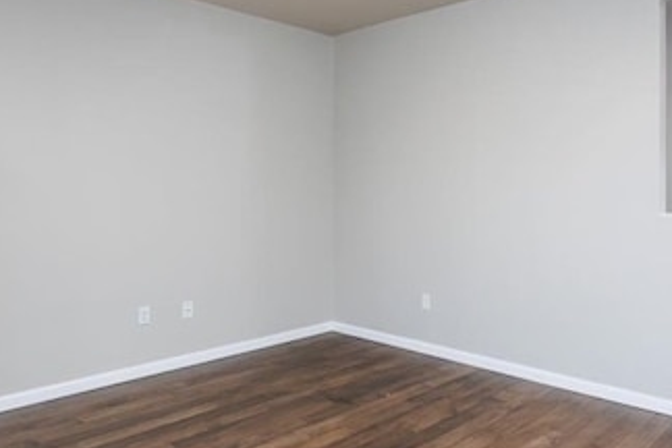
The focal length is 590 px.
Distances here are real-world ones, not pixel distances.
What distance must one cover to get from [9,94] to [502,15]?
3180 mm

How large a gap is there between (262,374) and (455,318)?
57.5 inches

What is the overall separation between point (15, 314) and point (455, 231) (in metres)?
2.87

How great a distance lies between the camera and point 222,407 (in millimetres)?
3819

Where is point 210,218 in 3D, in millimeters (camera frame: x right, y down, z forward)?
(-906, -53, 4802)

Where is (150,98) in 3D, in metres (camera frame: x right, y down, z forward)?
(-1.26, -0.90, 4.47)

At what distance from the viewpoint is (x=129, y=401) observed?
4.03 m

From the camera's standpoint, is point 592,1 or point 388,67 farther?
point 388,67

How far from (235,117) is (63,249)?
1.53 meters

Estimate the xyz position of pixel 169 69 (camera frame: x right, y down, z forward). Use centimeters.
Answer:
(-115, -113, 454)

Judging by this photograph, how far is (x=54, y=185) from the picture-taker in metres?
4.13

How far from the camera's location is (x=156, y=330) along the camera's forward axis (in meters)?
4.58

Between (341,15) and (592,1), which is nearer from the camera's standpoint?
(592,1)

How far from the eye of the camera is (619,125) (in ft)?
10.9

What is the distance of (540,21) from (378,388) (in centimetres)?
271

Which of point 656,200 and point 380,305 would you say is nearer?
point 656,200

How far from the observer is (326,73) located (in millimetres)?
5444

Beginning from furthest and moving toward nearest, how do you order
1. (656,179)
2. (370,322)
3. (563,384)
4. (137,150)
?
(370,322) → (137,150) → (563,384) → (656,179)

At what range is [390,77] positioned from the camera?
4.94 metres

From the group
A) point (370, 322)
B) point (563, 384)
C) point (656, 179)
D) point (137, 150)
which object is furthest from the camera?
point (370, 322)

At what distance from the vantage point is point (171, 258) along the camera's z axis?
4626 mm

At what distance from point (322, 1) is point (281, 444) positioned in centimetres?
308

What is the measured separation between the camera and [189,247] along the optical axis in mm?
4711
